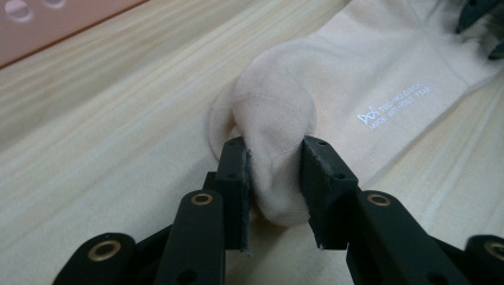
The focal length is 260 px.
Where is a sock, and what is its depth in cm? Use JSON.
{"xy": [354, 86], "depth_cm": 12.5}
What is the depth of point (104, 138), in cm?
11.7
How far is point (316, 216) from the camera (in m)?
0.08
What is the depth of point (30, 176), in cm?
10.7
